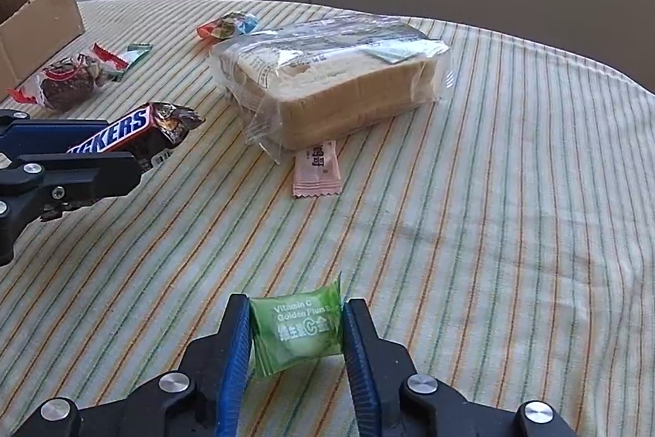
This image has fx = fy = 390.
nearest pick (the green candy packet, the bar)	The green candy packet.
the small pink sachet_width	0.022 m.
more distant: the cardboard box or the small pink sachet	The cardboard box.
